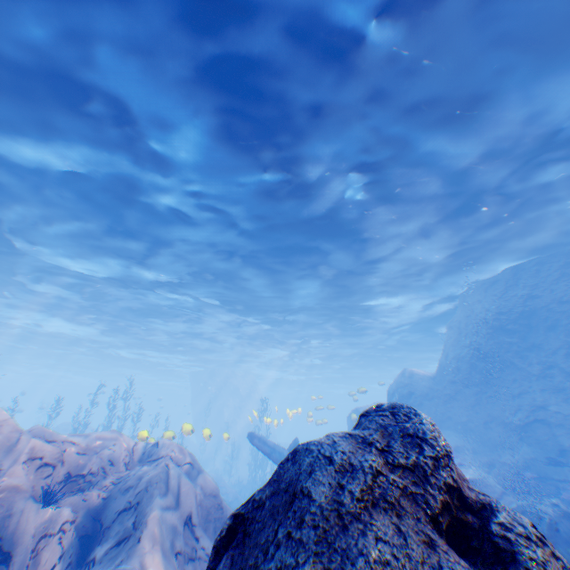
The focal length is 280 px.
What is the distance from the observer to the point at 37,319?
25500mm

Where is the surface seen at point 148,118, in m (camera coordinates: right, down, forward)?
(-4.06, -4.96, 8.47)

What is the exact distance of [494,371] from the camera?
1509 centimetres

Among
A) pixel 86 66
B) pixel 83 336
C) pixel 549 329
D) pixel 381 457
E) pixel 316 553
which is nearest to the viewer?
pixel 316 553

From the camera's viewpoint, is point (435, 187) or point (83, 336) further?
point (83, 336)

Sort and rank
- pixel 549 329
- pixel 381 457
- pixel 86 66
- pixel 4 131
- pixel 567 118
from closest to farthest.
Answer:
pixel 381 457 < pixel 86 66 < pixel 567 118 < pixel 4 131 < pixel 549 329

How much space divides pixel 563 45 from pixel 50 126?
45.7 ft

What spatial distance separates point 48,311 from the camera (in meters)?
23.6

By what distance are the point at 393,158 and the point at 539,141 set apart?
14.1 ft

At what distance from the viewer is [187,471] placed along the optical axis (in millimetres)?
8367

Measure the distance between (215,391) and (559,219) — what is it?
135 feet

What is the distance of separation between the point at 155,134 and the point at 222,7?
13.3 feet

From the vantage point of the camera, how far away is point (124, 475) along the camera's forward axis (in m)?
7.63

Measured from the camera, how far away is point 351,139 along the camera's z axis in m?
8.90

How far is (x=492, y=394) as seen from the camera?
1486 cm

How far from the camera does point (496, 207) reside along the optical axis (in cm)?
1136

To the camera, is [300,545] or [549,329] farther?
[549,329]

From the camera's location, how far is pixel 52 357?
40.6 metres

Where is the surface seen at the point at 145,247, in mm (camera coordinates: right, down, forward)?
(-7160, -1944, 14641)

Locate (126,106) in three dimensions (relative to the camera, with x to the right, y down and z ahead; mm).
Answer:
(-4563, -5125, 8180)

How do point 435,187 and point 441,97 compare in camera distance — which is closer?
point 441,97

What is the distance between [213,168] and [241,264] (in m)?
6.51

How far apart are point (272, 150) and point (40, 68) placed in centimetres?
636
